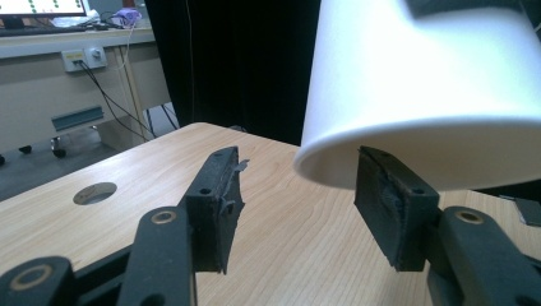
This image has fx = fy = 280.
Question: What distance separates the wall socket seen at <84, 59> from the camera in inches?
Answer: 48.0

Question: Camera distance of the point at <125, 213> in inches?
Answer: 12.4

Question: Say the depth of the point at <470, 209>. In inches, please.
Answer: 2.7

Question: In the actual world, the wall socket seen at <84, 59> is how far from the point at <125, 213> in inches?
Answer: 48.0

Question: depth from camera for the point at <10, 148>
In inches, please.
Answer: 44.4

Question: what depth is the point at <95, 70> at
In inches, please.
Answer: 50.1

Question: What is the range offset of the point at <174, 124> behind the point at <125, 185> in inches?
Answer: 54.3

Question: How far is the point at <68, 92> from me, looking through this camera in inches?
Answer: 48.0

